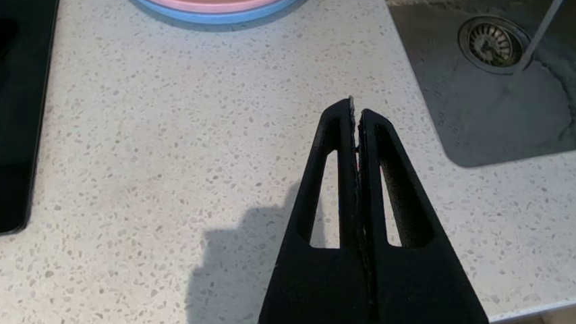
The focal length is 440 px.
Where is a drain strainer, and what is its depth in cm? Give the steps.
Position in the image: (492, 40)
Edge pixels: (461, 28), (521, 57)
Size in pixels = sqrt((521 - 461)^2 + (57 - 28)^2) = 67 px
Actual size ≈ 9.6 cm
Depth = focal length * actual size / size in pixels = 440 * 9.6 / 67 = 63.0 cm
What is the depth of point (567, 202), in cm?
28.0
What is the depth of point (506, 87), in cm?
61.1
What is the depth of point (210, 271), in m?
0.241
